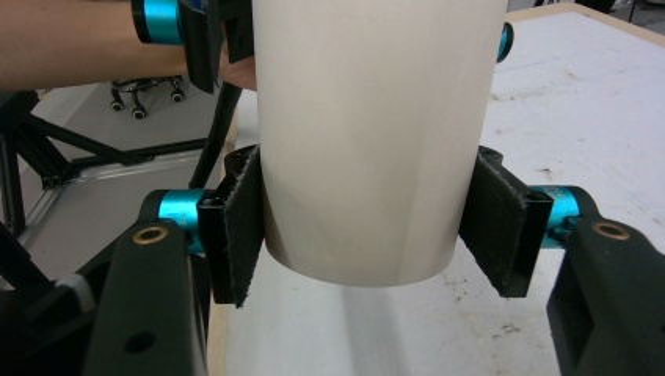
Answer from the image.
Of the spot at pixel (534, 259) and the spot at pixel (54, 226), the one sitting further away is the spot at pixel (54, 226).
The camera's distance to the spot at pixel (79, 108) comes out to 196 centimetres.
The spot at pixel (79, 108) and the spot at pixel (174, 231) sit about 242 centimetres from each other.
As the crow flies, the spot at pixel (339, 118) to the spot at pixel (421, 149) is 2 centimetres.
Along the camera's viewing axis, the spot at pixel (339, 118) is 8 centimetres out.
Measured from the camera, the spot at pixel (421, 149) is 8 centimetres away.
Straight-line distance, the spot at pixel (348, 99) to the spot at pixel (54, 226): 161 centimetres.
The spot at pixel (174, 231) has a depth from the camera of 7 centimetres.
